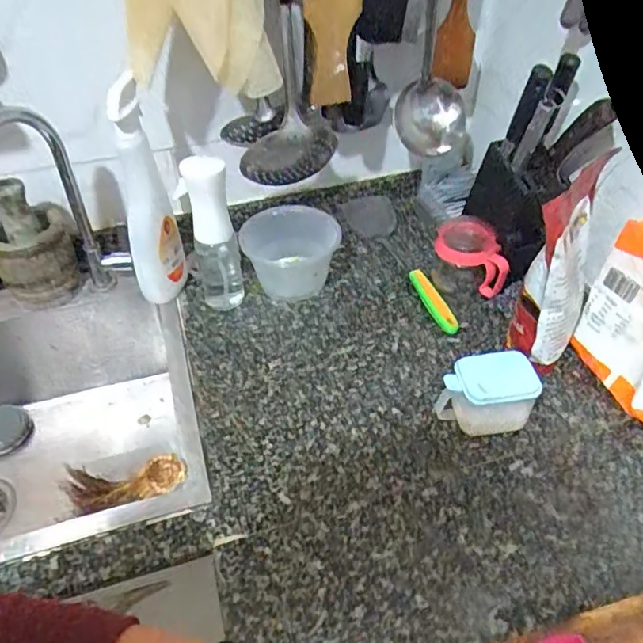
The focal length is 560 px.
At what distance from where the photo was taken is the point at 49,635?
0.926 feet

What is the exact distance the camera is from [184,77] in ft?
2.197

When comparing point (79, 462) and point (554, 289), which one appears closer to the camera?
point (554, 289)

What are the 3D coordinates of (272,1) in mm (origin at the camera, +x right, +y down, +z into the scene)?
(-51, -332, 579)

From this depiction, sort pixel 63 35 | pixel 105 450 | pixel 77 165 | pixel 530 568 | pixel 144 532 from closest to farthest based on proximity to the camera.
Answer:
1. pixel 530 568
2. pixel 144 532
3. pixel 63 35
4. pixel 77 165
5. pixel 105 450

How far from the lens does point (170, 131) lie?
30.48 inches

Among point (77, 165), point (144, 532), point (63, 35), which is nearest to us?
point (144, 532)

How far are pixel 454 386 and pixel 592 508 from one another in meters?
0.180

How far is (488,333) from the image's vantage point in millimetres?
742

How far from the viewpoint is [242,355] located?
0.754 m

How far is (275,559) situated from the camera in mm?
555

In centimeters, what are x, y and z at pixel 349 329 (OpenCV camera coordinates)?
(3.9, 1.0, 77.4)

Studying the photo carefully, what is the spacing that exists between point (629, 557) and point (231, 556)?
38.3 cm

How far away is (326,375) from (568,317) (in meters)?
0.298

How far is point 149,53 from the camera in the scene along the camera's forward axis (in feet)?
1.978

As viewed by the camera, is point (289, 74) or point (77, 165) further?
point (77, 165)

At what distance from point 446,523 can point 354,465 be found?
11.6 centimetres

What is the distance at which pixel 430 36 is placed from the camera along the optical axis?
0.696 metres

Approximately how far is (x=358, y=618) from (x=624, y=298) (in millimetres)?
437

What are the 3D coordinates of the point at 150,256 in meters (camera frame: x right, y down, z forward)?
(-0.251, -0.096, 0.818)

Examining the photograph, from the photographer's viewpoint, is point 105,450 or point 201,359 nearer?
point 201,359

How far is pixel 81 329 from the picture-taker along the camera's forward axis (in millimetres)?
869

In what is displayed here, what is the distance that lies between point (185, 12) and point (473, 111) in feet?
1.618
